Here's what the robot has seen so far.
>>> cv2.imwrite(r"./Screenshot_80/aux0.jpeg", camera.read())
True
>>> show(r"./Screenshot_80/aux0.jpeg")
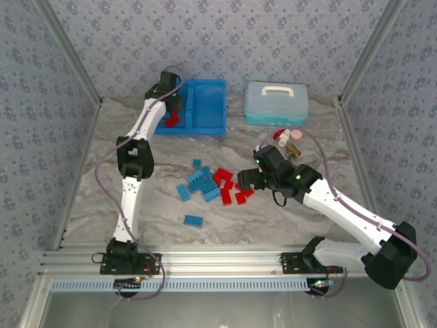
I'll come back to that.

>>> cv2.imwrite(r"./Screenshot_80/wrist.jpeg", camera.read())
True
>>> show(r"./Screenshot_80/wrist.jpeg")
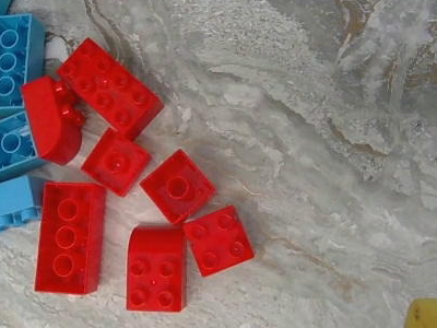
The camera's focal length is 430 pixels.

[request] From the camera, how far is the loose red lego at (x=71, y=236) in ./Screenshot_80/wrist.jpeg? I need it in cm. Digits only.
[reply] 25.4
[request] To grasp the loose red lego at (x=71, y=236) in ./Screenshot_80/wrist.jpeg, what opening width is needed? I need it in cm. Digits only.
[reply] 3.6
